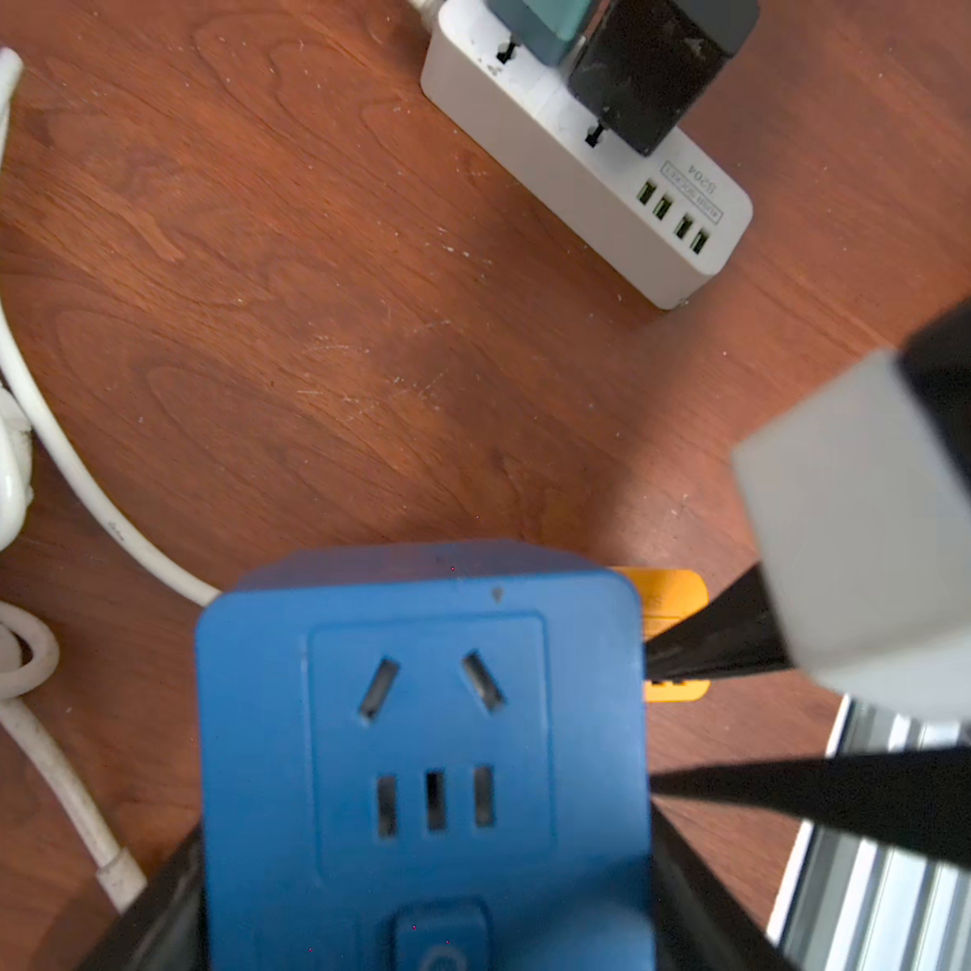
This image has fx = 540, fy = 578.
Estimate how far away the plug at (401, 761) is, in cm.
7.0
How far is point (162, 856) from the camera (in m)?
0.194
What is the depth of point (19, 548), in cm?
19.5
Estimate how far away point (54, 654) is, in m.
0.176
